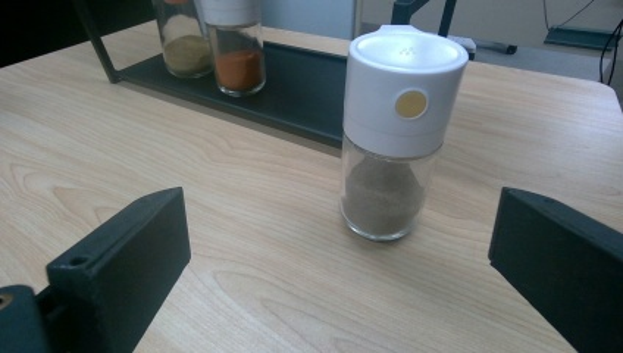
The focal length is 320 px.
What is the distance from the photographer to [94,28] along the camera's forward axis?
389 millimetres

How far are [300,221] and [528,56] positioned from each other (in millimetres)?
2504

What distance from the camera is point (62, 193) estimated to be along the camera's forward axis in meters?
0.27

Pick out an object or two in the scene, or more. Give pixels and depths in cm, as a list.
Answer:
- grey jar (387, 138): 16.4 cm

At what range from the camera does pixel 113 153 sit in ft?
1.02

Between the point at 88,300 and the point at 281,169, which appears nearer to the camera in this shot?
the point at 88,300

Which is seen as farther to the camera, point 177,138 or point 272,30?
point 272,30

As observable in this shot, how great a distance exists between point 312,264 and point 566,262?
161 millimetres

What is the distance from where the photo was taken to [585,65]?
1.95 metres

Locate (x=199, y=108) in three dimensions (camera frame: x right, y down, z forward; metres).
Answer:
(-0.133, -0.083, 0.380)

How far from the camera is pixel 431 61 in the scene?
0.486ft

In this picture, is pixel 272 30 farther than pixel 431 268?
Yes

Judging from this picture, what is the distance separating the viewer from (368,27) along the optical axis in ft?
5.54

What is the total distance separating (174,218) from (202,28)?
0.38m

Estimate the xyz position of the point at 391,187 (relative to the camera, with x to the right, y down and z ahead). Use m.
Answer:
(0.048, 0.006, 0.187)

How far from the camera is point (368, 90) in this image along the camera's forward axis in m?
0.15

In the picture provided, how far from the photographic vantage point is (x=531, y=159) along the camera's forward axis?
11.84 inches

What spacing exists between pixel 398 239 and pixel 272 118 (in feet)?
0.59
